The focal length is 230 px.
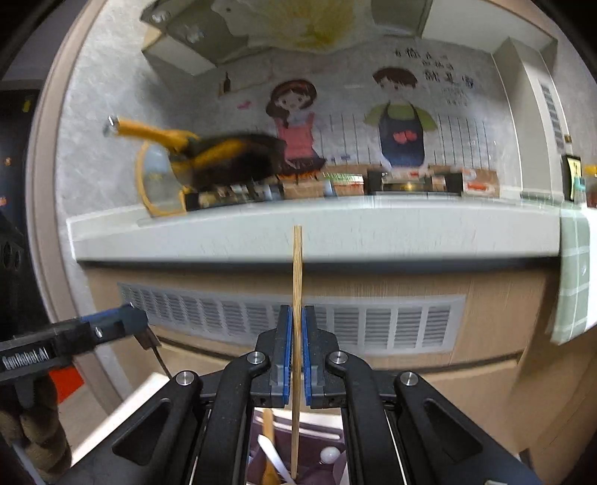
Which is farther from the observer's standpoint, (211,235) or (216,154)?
(216,154)

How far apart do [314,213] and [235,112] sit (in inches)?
32.53

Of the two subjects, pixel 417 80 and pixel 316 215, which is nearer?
pixel 316 215

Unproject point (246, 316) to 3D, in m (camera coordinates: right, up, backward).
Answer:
(-0.067, -0.084, -0.294)

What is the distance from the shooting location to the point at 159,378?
39.1 centimetres

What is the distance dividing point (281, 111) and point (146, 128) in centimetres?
58.2

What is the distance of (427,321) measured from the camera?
233mm

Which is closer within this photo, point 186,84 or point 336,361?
point 336,361

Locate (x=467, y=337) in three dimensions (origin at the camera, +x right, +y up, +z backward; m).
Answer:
(0.221, -0.109, -0.222)

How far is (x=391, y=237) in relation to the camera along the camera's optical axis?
20.0cm

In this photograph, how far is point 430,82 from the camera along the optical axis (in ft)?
1.85

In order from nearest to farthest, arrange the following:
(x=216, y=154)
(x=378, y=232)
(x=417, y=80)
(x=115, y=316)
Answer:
(x=115, y=316), (x=378, y=232), (x=216, y=154), (x=417, y=80)

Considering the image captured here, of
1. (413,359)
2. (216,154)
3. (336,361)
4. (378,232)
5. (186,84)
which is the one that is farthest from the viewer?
(186,84)

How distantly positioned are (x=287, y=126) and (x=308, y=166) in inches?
6.97

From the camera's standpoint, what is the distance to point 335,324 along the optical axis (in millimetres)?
264

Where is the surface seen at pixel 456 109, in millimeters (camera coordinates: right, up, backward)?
(588, 531, -566)

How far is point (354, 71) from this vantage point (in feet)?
2.08

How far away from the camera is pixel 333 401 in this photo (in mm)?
68

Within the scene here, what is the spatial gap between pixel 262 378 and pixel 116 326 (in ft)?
0.38

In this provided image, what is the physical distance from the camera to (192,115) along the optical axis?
812 mm

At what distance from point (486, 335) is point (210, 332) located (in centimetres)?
40.1

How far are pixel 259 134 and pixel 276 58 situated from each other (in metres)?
0.59

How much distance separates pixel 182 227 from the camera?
0.26 m
